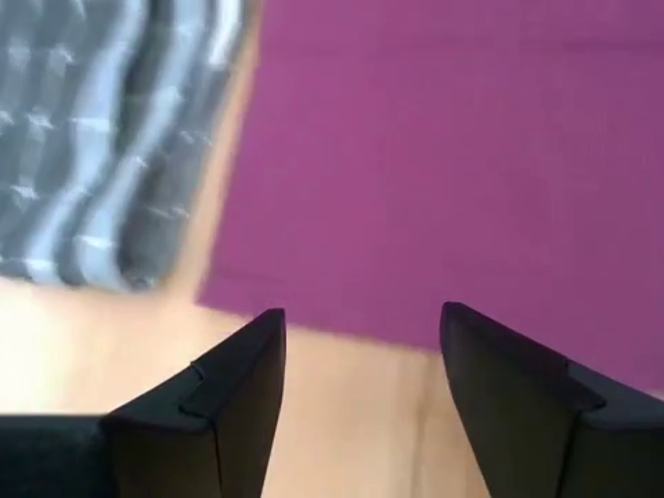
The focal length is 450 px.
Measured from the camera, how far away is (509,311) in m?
0.150

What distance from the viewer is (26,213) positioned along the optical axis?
0.662 ft

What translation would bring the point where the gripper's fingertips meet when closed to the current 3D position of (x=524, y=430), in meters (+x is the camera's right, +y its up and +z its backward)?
(0.022, -0.008, 0.040)

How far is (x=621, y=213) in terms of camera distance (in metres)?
0.146

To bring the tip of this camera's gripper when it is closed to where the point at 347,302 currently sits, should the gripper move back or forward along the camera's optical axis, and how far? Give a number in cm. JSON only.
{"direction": "forward", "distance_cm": 5.7}

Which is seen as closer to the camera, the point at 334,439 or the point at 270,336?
the point at 270,336

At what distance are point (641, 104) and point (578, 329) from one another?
7.9 centimetres

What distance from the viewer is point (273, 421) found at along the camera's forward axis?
90 mm

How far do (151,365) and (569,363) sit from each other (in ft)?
0.533

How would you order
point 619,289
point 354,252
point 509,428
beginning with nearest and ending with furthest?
point 509,428
point 619,289
point 354,252

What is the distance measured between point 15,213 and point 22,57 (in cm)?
8.6

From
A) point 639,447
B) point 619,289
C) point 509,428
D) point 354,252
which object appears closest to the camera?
point 639,447

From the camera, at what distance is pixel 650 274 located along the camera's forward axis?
14.1cm

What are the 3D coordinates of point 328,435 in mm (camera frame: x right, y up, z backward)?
(-1, -67, -159)

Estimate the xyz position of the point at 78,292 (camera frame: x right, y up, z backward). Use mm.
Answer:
(-117, -20, -203)

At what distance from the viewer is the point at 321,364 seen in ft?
0.542

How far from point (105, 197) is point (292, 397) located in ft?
0.359

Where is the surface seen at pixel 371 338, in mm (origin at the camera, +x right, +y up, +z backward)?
(14, -32, -162)

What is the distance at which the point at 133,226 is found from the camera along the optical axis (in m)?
0.181

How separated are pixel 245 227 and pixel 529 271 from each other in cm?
10.9

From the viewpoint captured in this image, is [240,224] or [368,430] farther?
[240,224]

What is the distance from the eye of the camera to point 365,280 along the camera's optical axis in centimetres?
16.6

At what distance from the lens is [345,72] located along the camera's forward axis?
0.185 m

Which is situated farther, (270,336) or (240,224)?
(240,224)

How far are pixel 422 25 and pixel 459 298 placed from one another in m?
0.109

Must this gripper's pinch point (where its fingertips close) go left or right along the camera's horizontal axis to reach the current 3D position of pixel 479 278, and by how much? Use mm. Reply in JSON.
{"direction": "right", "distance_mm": 43}

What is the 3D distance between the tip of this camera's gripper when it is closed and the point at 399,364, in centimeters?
5.4
